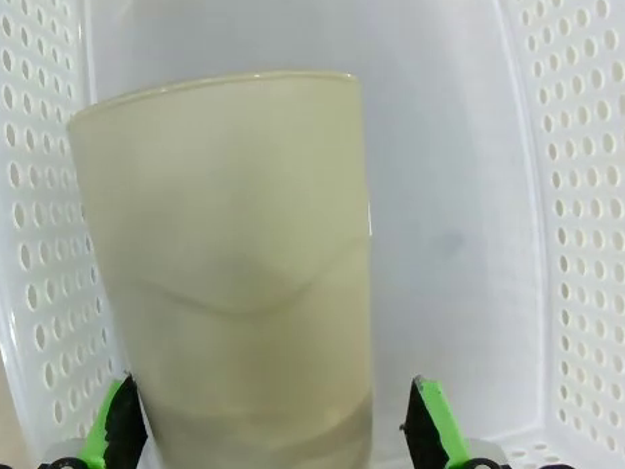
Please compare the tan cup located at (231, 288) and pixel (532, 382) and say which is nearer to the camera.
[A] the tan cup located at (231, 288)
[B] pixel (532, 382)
[A]
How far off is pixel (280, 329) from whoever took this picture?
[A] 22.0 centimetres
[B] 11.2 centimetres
[B]
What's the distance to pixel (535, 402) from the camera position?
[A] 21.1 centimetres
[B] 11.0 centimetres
[A]
